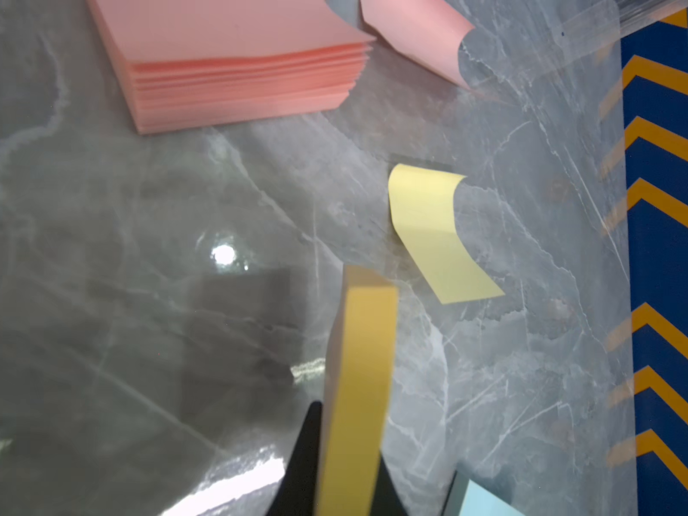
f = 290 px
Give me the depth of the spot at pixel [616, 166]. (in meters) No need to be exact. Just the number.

0.35

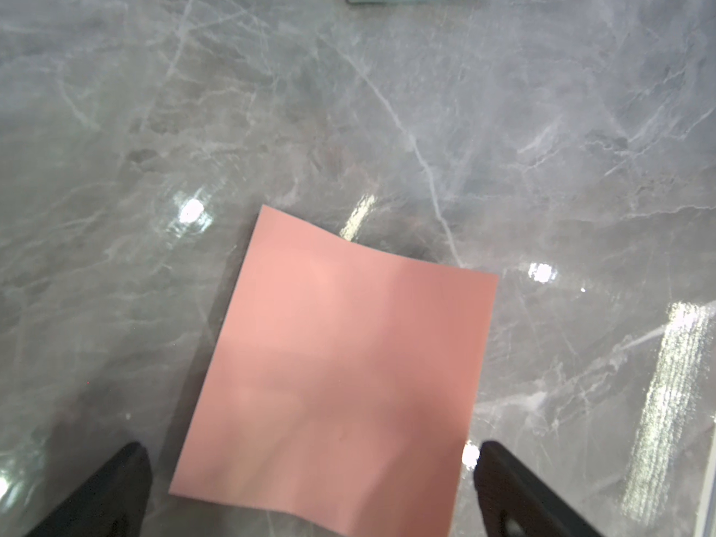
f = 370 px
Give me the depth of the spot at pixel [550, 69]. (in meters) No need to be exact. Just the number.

0.18

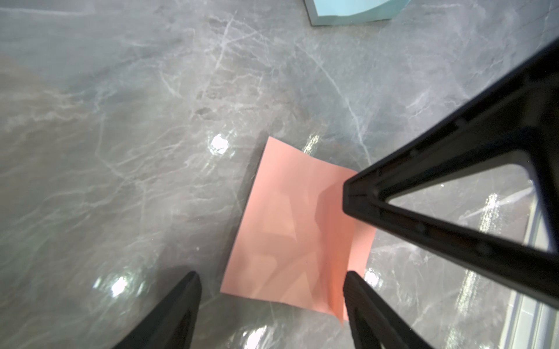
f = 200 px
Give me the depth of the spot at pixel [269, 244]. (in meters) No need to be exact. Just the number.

0.11

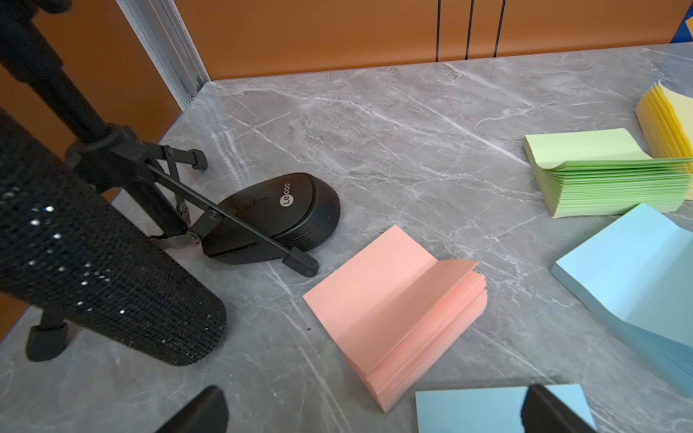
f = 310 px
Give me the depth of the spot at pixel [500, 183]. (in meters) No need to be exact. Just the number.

0.23

